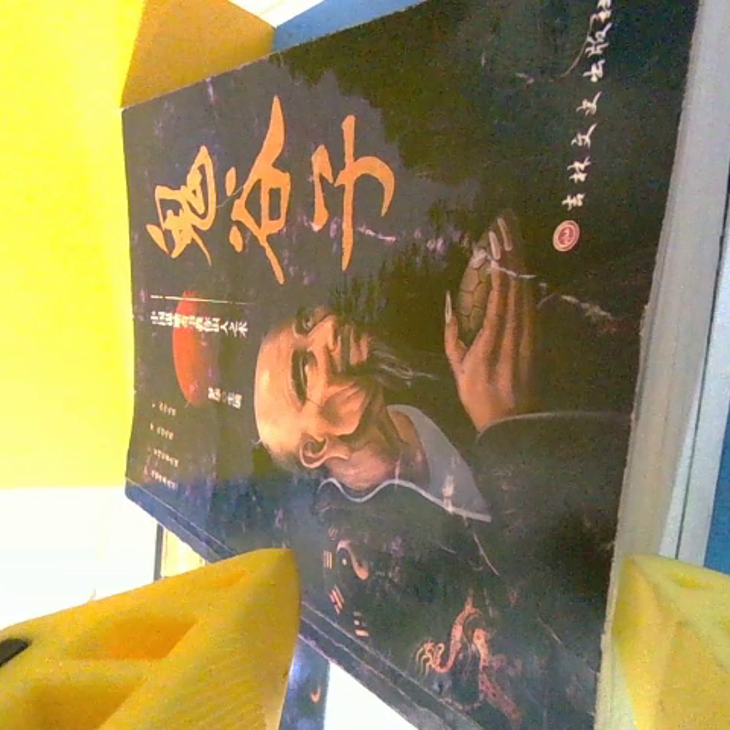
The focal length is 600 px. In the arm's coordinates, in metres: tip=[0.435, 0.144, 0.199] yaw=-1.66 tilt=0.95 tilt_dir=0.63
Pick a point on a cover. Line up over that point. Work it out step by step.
Cover: at (396, 219)
Going straight down, the gripper lands at: (502, 571)
Error right in the image ≈ -0.018 m
Error up in the image ≈ 0.067 m
Image right, in the arm's axes = (cos(yaw), sin(yaw)) = (cos(-1.66), sin(-1.66)) = (-0.089, -0.996)
Image up, in the arm's axes = (-sin(yaw), cos(yaw)) = (0.996, -0.089)
Move = error right * image right + error up * image up = -0.018 * (-0.089, -0.996) + 0.067 * (0.996, -0.089) = (0.068, 0.012) m
New position = tip + move = (0.435, 0.144) + (0.068, 0.012) = (0.503, 0.156) m
Length of the move = sqrt(0.068^2 + 0.012^2) = 0.069 m
Lined up before the move (within 0.02 m)? 0.069 >= 0.02, so no
